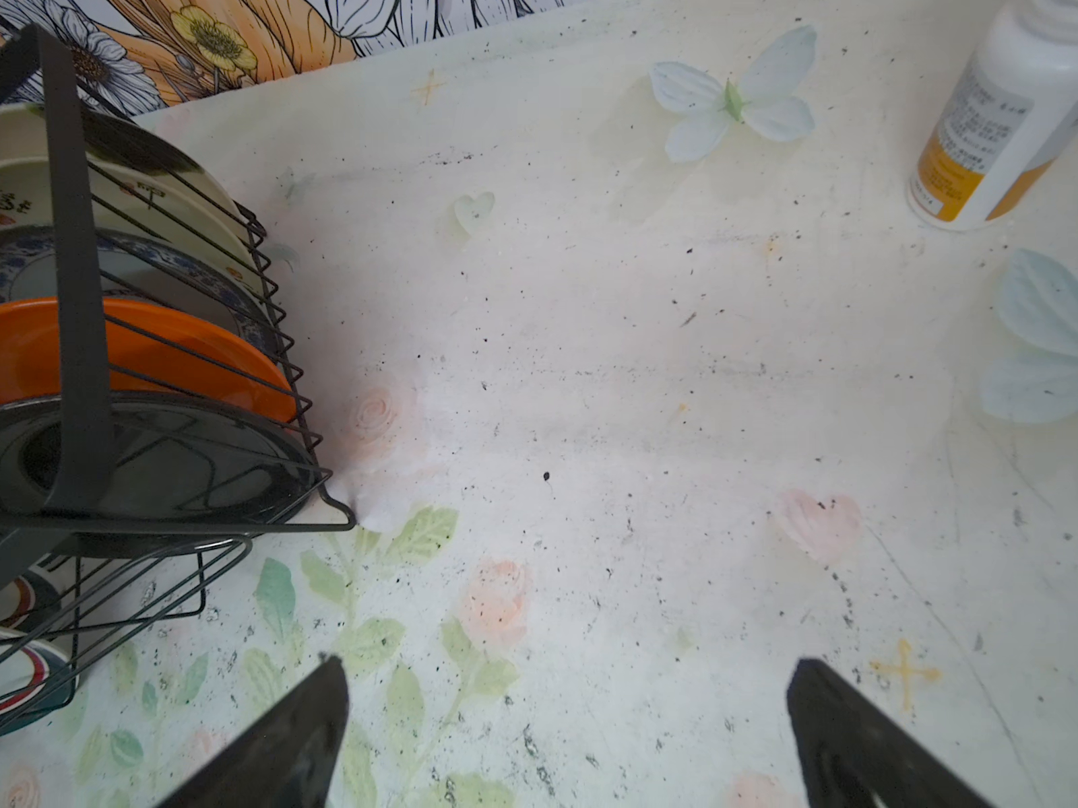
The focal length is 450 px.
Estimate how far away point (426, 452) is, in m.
0.297
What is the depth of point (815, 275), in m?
0.250
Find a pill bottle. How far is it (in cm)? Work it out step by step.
Location: (1014, 118)
Edges: (971, 57), (1077, 133)
Span in the image = sqrt((1077 - 971)**2 + (133 - 57)**2) = 130 px
Actual span ~ 5.0 cm
Distance = focal length * actual span / span in the image = 450 * 5.0 / 130 = 17.3 cm
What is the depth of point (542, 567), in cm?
25.6
